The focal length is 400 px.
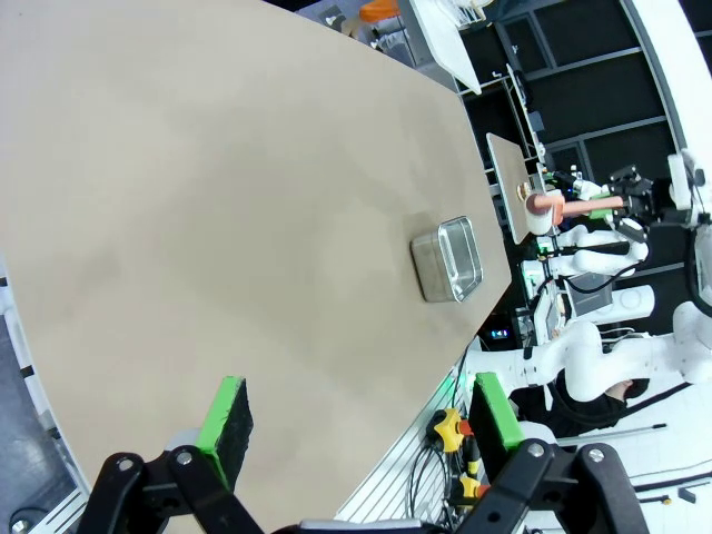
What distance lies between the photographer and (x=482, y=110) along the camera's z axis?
4395mm

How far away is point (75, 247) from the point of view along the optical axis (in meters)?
0.222

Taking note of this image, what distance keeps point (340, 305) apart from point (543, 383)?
0.815 metres

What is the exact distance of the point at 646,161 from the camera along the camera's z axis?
3631mm

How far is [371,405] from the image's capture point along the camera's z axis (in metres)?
0.460

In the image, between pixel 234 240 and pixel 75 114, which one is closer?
pixel 75 114

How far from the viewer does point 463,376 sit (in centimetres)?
107.9

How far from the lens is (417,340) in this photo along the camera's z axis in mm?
589

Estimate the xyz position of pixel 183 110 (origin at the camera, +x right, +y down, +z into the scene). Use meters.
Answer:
(-0.151, -0.143, 0.314)

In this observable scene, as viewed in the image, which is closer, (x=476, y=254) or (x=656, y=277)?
(x=476, y=254)

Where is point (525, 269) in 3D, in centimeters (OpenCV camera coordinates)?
(91.3, -2.0, 202.9)

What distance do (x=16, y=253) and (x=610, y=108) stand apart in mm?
5058

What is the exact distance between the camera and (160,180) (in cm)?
28.8

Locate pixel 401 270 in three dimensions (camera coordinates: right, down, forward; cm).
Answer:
(6.8, -0.4, 58.7)

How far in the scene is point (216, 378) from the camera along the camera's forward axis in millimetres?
299

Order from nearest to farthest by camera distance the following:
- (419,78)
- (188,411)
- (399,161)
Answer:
1. (188,411)
2. (399,161)
3. (419,78)

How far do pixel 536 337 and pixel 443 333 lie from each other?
160.2 centimetres

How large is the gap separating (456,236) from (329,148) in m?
0.307

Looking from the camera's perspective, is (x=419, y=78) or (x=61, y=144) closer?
(x=61, y=144)

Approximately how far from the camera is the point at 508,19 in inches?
156.87

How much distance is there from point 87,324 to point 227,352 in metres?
0.120

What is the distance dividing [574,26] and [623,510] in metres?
5.238

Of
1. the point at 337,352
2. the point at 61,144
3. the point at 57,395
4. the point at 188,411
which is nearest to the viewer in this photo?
the point at 57,395
